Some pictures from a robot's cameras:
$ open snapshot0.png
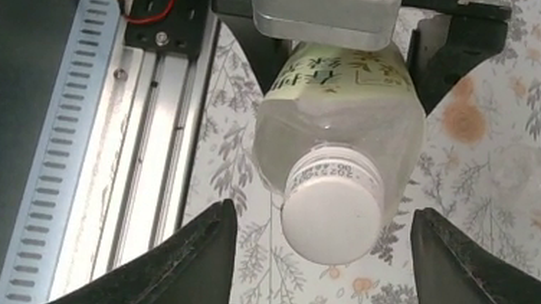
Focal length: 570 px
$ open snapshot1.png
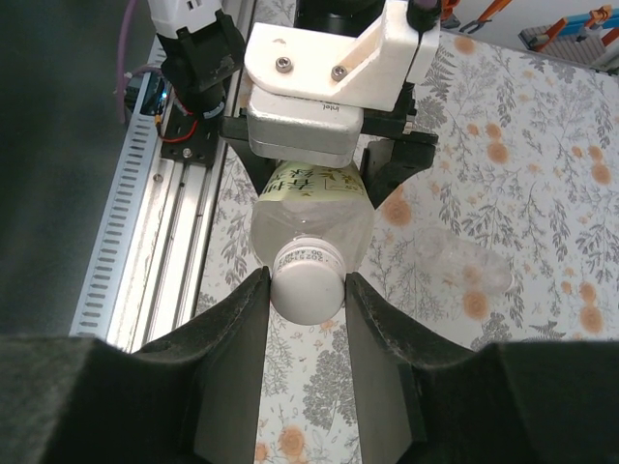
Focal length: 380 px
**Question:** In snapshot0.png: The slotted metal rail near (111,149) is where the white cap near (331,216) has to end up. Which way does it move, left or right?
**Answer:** left

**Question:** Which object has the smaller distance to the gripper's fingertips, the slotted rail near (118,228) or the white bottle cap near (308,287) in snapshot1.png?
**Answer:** white bottle cap

